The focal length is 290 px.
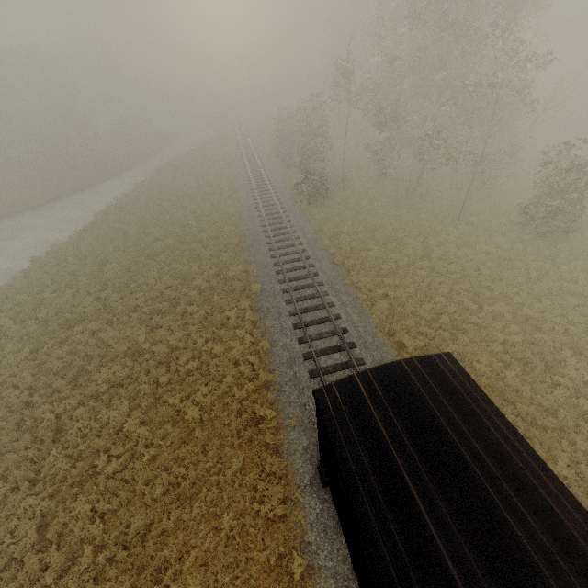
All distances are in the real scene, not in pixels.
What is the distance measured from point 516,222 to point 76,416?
27.6 meters

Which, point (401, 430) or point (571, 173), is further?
point (571, 173)

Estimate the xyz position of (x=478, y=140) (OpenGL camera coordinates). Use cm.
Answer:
(1521, 1271, -2428)

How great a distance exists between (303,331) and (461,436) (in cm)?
949

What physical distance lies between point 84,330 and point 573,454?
22.7 meters

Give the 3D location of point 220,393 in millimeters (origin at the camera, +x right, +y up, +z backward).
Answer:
(-3191, -4355, -12844)

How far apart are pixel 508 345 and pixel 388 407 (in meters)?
10.5

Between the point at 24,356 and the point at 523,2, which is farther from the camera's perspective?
the point at 523,2

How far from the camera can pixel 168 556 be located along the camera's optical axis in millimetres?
8625

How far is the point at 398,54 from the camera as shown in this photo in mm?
20344

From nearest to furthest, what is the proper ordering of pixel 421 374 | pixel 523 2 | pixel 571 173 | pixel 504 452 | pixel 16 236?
pixel 504 452 → pixel 421 374 → pixel 571 173 → pixel 523 2 → pixel 16 236

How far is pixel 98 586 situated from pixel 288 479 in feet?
19.7

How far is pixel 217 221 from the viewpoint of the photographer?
26938 mm

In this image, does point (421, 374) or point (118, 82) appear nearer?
point (421, 374)

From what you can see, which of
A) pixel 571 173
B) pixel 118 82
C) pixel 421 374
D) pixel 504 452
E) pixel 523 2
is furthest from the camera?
pixel 118 82

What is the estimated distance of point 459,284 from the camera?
17078mm

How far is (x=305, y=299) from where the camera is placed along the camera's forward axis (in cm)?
1639

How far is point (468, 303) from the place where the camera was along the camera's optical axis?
1536cm

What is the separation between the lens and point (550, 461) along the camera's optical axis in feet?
32.6
